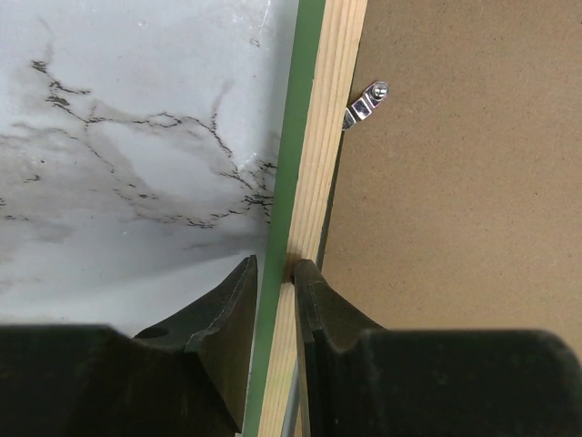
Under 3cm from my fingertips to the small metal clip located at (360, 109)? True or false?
False
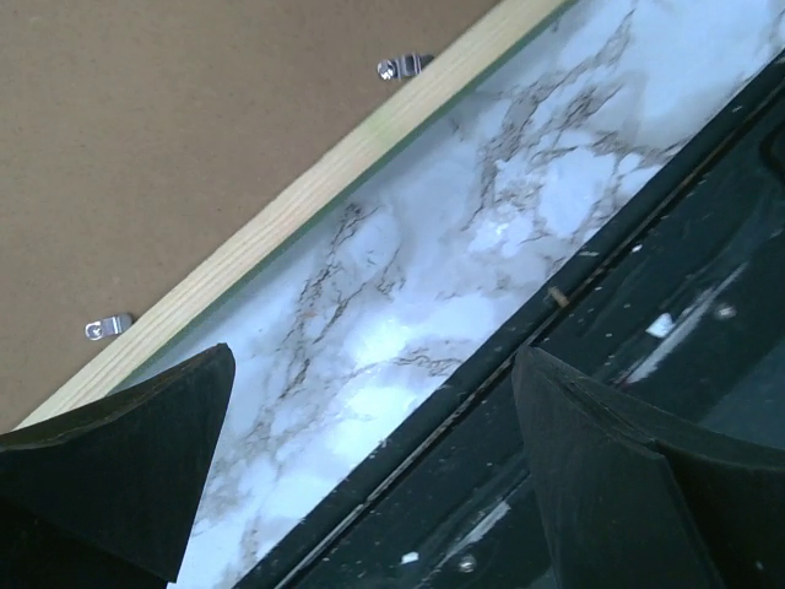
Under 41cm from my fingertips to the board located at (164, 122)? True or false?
True
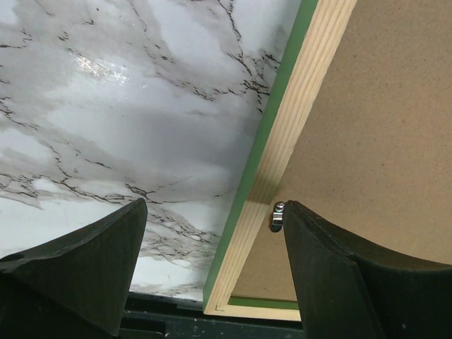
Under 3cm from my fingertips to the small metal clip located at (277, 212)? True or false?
False
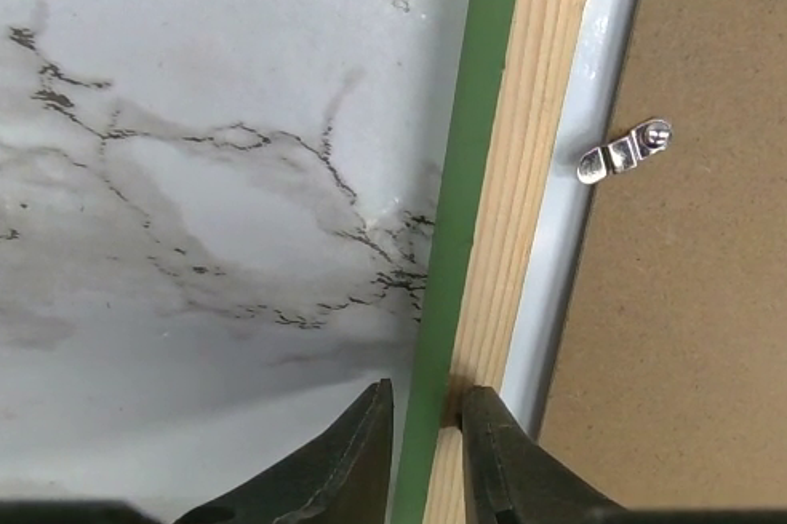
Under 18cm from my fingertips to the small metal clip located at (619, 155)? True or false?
True
